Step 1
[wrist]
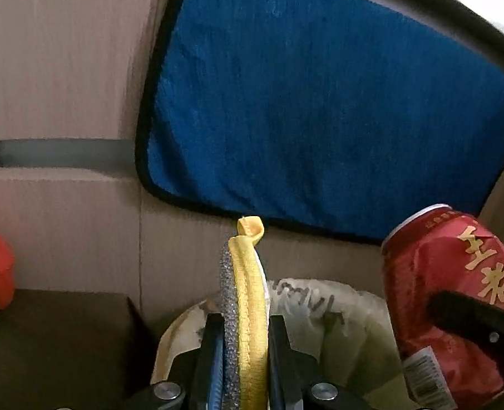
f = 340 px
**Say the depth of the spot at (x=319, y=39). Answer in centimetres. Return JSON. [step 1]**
{"result_cm": 20.5}

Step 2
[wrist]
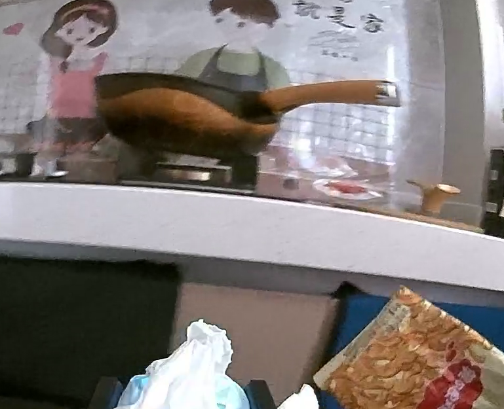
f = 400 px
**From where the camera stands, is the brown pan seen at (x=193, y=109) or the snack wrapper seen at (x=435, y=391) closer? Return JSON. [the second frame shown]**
{"result": "snack wrapper"}

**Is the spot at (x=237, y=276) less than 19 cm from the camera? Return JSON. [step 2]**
{"result": false}

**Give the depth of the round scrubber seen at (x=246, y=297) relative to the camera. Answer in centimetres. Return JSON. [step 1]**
{"result_cm": 10.2}

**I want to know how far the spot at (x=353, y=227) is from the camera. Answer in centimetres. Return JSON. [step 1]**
{"result_cm": 29.7}

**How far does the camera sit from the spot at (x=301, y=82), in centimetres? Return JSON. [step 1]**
{"result_cm": 21.8}

